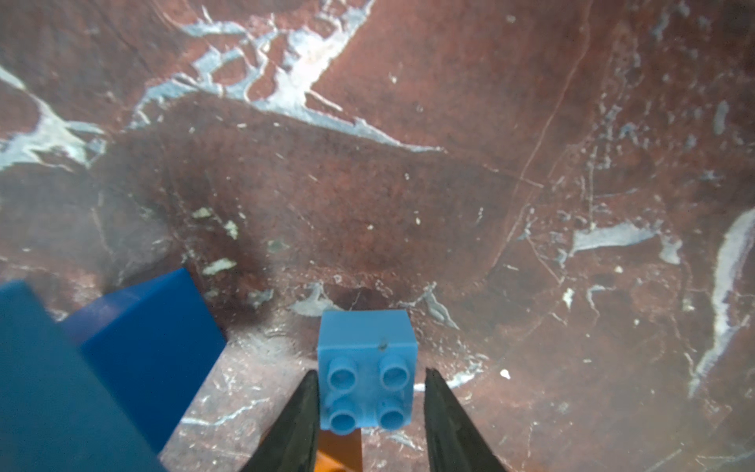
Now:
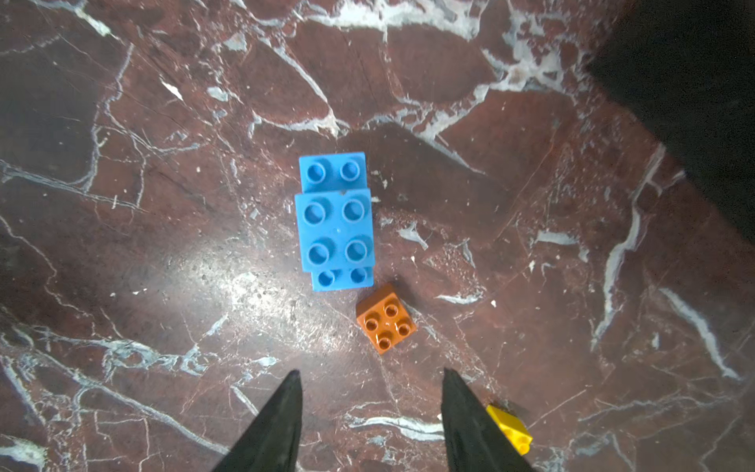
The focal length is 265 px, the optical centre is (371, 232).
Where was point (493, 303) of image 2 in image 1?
[505, 374]
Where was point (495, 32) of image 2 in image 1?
out of view
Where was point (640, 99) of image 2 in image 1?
out of view
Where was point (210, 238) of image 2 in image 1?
out of view
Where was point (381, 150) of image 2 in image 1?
[196, 163]
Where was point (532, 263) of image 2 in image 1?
[569, 293]
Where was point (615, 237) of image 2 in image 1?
[737, 202]
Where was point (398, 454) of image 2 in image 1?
out of view
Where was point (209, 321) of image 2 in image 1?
out of view
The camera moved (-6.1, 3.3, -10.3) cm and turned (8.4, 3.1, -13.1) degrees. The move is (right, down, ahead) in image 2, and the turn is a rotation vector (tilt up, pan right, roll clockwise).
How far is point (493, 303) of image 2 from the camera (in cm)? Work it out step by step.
Match in image 1: (505, 374)
Lens distortion: small, but non-square pixels can throw off triangulation
Depth ≈ 21.1 cm
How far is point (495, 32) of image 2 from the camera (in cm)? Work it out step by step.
Match in image 1: out of view, so can't triangulate
Depth ≈ 17.9 cm
